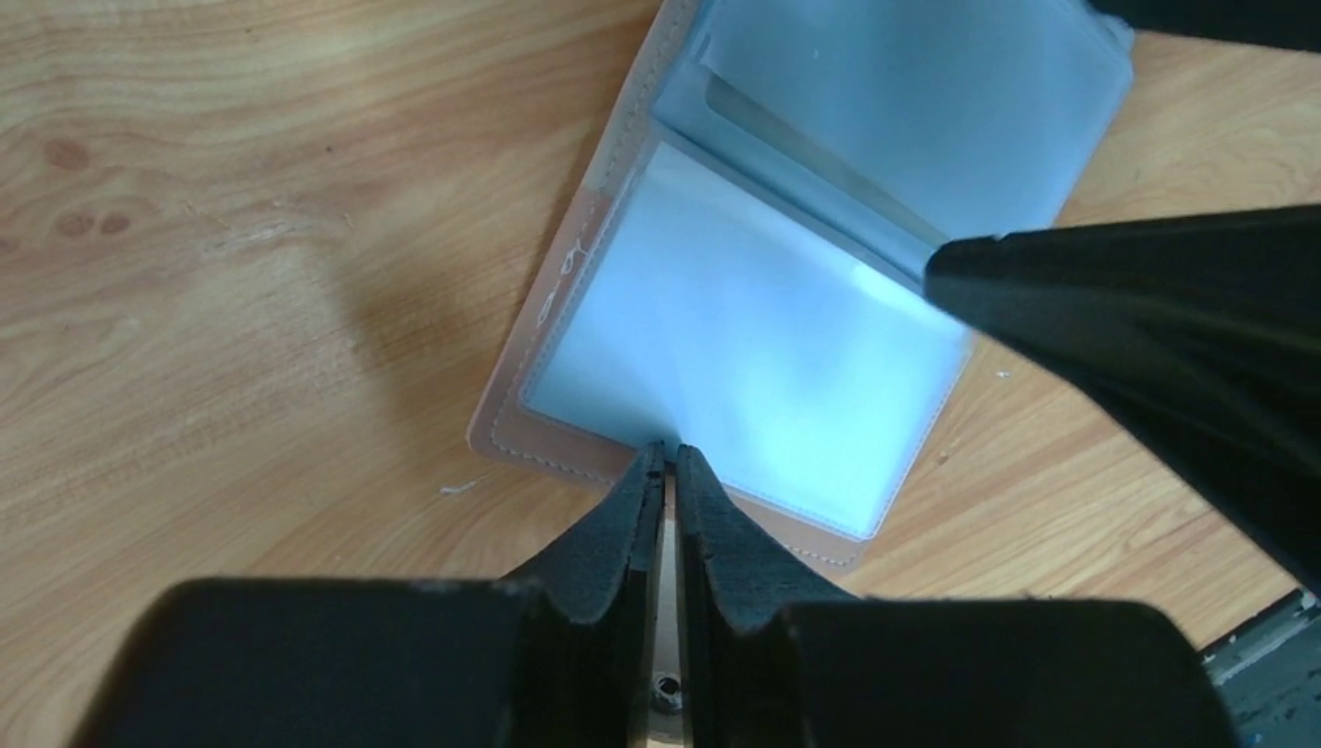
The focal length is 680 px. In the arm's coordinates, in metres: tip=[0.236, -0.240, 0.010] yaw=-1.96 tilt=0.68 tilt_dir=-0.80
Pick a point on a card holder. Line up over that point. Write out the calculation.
Card holder: pixel (827, 141)
Spot straight below the gripper: (658, 449)
Error right in the image ≈ 0.029 m
Error up in the image ≈ 0.067 m
Image right, in the arm's axes = (cos(yaw), sin(yaw)) = (cos(-1.96), sin(-1.96)) = (-0.379, -0.925)
Image up, in the arm's axes = (-sin(yaw), cos(yaw)) = (0.925, -0.379)
Move = error right × image right + error up × image up = 0.029 × (-0.379, -0.925) + 0.067 × (0.925, -0.379) = (0.051, -0.052) m
New position = tip + move = (0.236, -0.240) + (0.051, -0.052) = (0.287, -0.292) m
Distance to move = √(0.051² + (-0.052)²) = 0.073 m
Already lined up (within 0.02 m)? 0.073 ≥ 0.02, so no
